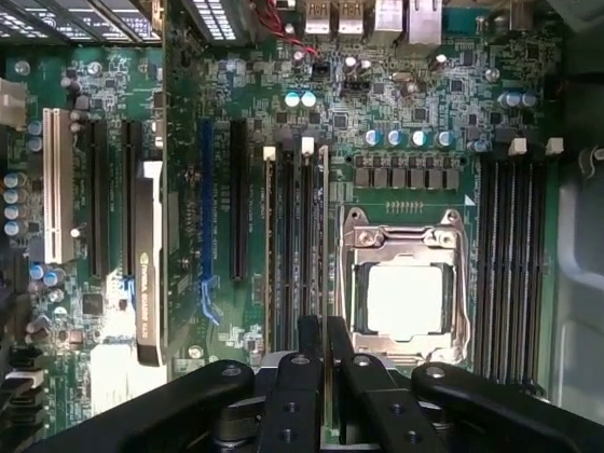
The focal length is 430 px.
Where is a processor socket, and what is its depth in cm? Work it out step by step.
Location: (401, 291)
Opposite edges: (403, 225), (403, 366)
Span in the image = 366 − 225 = 141 px
True span ≈ 8.2 cm
Distance from the camera = focal length × true span ÷ span in the image = 430 × 8.2 ÷ 141 = 25.0 cm
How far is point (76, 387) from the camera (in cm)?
25.1
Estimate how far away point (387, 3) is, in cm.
21.3
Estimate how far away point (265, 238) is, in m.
0.229
